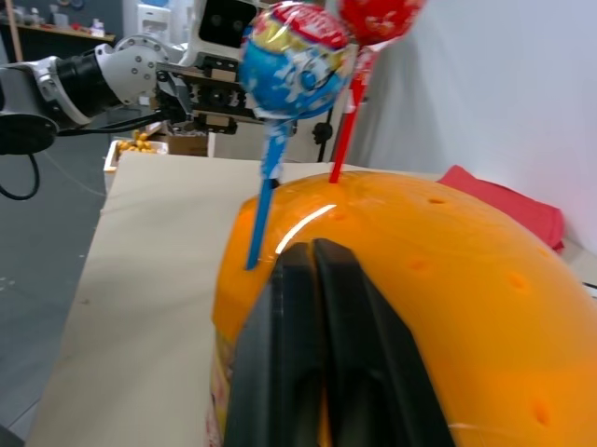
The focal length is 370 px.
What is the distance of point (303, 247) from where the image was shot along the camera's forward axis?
0.090 metres

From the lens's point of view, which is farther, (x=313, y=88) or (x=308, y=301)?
(x=313, y=88)

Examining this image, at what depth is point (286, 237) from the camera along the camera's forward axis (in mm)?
119

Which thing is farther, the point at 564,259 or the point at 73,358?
the point at 564,259

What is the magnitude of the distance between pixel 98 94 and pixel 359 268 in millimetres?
335

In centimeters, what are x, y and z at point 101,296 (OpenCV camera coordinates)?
(-17.0, 6.9, 32.6)

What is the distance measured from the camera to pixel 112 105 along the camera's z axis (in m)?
0.338

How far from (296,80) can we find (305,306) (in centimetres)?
6.5

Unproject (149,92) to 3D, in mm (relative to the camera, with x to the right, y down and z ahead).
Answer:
(-129, -116, 334)

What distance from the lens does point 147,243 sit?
1.345 ft

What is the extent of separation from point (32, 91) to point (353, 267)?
350 millimetres

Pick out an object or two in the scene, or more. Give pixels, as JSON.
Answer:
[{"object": "blue stick", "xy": [264, 218]}]

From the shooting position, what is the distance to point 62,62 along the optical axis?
31.8 centimetres

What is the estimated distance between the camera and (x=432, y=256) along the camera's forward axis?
106 millimetres

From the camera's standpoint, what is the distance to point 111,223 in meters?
0.428

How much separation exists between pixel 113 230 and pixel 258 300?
40.0 centimetres

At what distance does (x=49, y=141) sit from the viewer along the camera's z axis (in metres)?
0.340

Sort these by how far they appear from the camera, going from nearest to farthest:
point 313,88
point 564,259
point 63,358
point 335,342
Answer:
point 335,342, point 313,88, point 63,358, point 564,259
